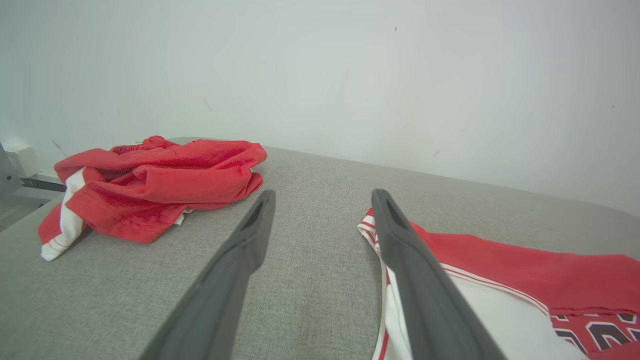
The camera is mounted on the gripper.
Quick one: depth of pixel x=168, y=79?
Close to 55.1 centimetres.
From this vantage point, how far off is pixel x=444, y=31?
It's about 48.9 centimetres away.
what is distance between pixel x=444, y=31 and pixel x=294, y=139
About 39.7 centimetres.
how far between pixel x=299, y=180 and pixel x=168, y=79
roughly 44.6 centimetres
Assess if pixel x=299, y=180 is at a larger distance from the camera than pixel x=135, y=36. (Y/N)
N
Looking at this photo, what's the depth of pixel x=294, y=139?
About 61.1 centimetres.
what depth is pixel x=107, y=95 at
That's 57.0 centimetres.
